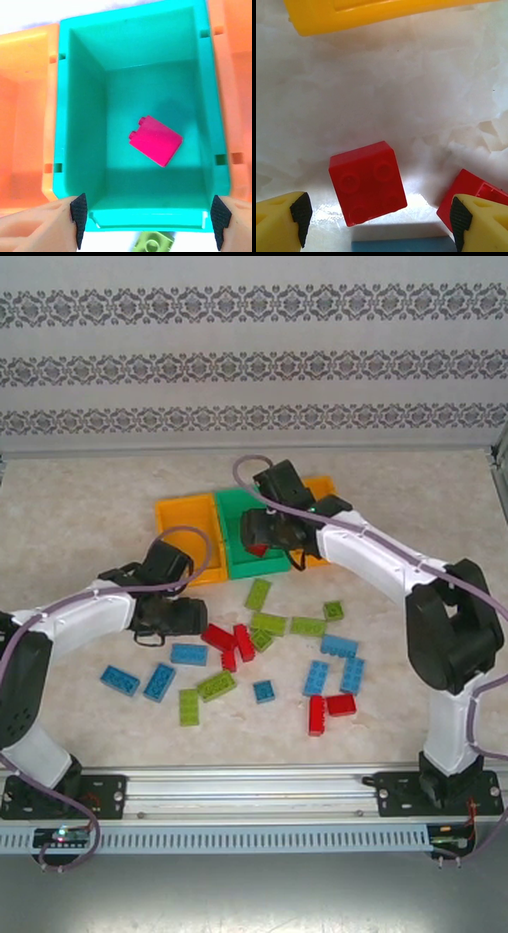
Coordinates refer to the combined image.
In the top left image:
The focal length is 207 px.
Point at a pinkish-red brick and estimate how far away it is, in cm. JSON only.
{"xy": [155, 140], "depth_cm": 17.8}
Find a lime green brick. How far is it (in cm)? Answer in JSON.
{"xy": [152, 243], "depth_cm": 19.2}
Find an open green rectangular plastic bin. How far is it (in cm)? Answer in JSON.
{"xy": [84, 115], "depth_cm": 18.4}
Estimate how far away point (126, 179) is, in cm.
21.6
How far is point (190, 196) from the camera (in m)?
0.191
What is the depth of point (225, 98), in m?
0.134
